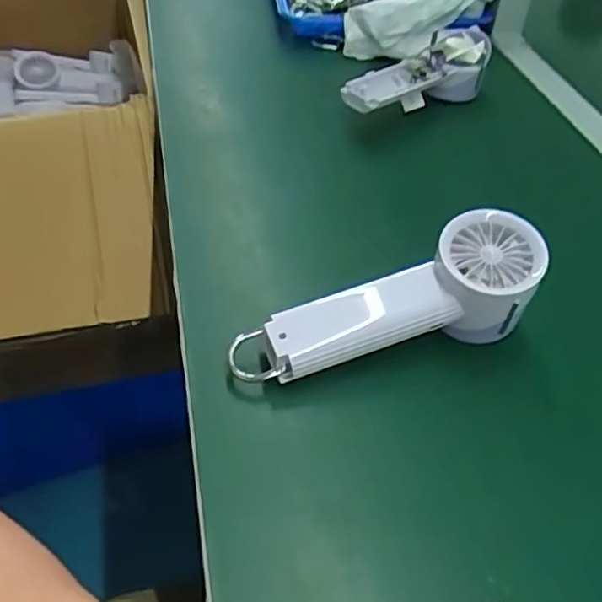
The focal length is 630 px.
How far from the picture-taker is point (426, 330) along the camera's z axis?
1.255 ft

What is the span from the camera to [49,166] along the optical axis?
0.608m

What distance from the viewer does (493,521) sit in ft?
1.398

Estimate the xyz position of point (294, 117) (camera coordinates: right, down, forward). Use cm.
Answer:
(-0.6, -18.7, 64.5)

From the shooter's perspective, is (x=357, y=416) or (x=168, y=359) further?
(x=168, y=359)

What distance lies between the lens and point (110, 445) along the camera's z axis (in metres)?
1.180

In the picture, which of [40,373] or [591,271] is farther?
[40,373]

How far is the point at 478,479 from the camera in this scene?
0.429 metres

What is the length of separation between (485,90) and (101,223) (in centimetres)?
42.1

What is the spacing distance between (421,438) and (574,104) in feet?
1.889

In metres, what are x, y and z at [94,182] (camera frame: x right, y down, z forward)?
(-0.205, -0.118, 0.629)

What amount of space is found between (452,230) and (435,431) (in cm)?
13.2

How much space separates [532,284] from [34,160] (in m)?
0.474

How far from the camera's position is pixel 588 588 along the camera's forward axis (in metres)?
0.426

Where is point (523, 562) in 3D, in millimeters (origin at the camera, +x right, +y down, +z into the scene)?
(150, 176, 426)

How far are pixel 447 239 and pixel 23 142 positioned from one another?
41.8 cm

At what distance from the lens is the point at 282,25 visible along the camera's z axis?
2.445 ft

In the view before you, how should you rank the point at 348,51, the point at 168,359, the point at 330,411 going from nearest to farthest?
the point at 330,411, the point at 348,51, the point at 168,359

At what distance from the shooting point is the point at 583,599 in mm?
421

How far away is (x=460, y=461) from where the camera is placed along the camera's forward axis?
0.424 meters

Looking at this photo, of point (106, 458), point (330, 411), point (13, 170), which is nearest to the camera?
point (330, 411)

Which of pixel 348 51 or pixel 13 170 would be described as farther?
pixel 348 51

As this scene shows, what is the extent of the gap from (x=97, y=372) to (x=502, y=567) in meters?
0.618
